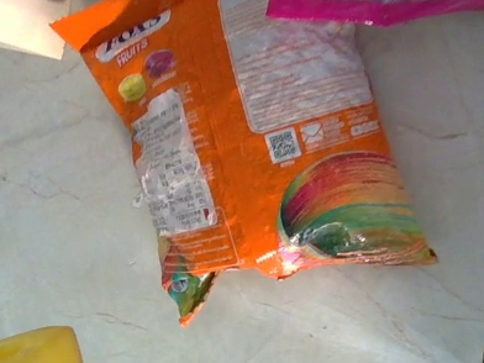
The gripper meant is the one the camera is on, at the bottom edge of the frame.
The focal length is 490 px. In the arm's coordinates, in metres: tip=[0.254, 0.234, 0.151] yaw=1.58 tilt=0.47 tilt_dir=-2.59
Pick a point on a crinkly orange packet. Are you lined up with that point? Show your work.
Crinkly orange packet: at (267, 172)
Where the gripper would land: (346, 240)
Error right in the picture ≈ -0.030 m
Error up in the picture ≈ 0.027 m
Picture right, in the arm's axes = (cos(yaw), sin(yaw)) = (cos(1.58), sin(1.58)) = (-0.009, 1.000)
Picture up, in the arm's axes = (-sin(yaw), cos(yaw)) = (-1.000, -0.009)
Move = error right × picture right + error up × picture up = -0.030 × (-0.009, 1.000) + 0.027 × (-1.000, -0.009) = (-0.027, -0.030) m
Goal = tip + move = (0.254, 0.234) + (-0.027, -0.030) = (0.227, 0.204) m
Distance to move = √((-0.027)² + (-0.030)²) = 0.040 m
Lined up (within 0.02 m)? 0.040 ≥ 0.02, so no
